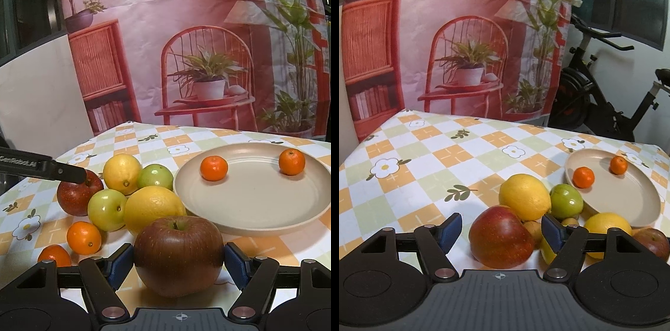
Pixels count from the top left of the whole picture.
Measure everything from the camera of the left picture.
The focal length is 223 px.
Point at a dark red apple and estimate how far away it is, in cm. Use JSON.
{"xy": [179, 256], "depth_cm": 11.9}
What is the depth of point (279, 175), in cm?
28.0
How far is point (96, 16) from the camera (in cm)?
60.4
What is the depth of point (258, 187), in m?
0.267
